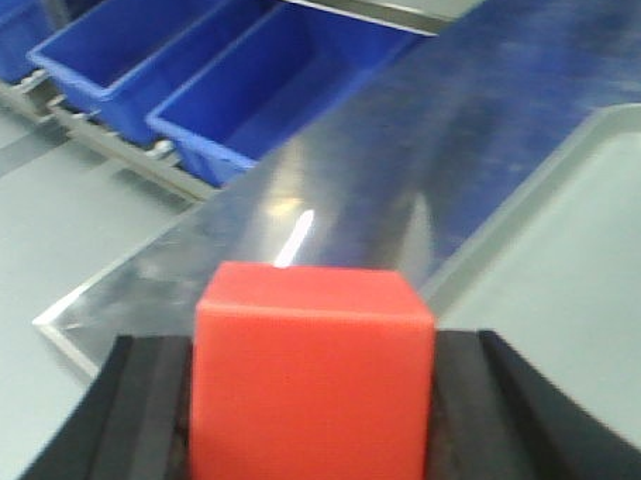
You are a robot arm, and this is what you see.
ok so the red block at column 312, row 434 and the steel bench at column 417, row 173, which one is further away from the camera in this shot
For the red block at column 312, row 434 versus the steel bench at column 417, row 173, the deeper object is the steel bench.
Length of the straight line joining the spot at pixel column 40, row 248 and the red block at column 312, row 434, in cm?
Taking depth into account, the spot at pixel column 40, row 248 and the red block at column 312, row 434 are 156.9 cm apart.
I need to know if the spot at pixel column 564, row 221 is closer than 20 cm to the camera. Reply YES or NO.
NO.
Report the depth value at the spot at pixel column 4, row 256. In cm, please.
The estimated depth of the spot at pixel column 4, row 256 from the camera is 153.5 cm.
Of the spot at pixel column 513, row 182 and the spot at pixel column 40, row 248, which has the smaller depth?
Of the two, the spot at pixel column 513, row 182 and the spot at pixel column 40, row 248, the one nearest the camera is the spot at pixel column 513, row 182.
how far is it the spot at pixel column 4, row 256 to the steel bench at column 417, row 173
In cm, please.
The segment joining the spot at pixel column 4, row 256 and the steel bench at column 417, row 173 has a length of 132.7 cm.
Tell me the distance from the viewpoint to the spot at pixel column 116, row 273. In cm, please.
The camera sees the spot at pixel column 116, row 273 at a depth of 40.5 cm.
